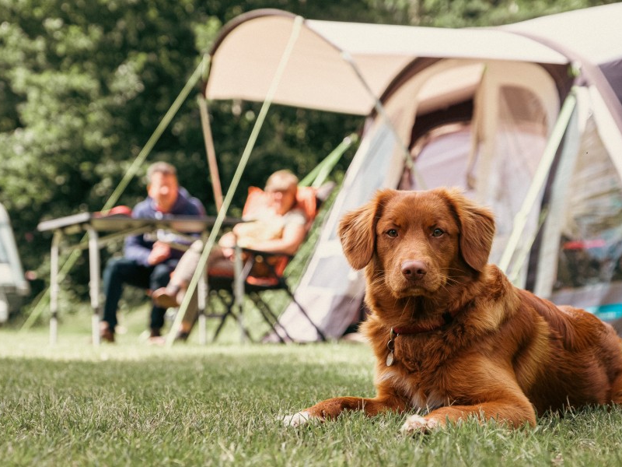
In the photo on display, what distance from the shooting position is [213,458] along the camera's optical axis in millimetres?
1765

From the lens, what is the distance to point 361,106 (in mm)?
8544

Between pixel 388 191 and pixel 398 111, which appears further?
pixel 398 111

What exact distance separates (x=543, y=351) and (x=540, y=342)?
3 centimetres

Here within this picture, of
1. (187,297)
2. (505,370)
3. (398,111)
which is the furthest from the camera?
(398,111)

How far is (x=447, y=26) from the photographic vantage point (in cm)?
1655

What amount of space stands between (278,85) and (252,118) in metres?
8.08

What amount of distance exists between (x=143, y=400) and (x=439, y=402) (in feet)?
3.91

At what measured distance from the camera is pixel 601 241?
583cm

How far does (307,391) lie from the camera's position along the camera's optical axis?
126 inches

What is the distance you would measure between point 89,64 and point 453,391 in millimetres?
15015

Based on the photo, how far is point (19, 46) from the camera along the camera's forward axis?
16.3m

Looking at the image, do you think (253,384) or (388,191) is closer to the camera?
(388,191)

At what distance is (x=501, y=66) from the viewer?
6855 millimetres

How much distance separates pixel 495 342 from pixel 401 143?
3.70 m

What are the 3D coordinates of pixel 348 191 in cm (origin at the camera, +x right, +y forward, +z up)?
(37, 754, 41)

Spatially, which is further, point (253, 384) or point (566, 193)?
point (566, 193)

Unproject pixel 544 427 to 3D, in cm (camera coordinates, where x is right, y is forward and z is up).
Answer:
(69, 227, -58)

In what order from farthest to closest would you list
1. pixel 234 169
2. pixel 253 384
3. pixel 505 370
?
pixel 234 169 → pixel 253 384 → pixel 505 370

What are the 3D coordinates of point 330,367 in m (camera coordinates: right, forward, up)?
(0.11, 4.31, -0.76)

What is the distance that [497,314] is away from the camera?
8.13ft

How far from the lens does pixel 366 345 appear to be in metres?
6.11

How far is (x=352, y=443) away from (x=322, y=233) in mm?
5661
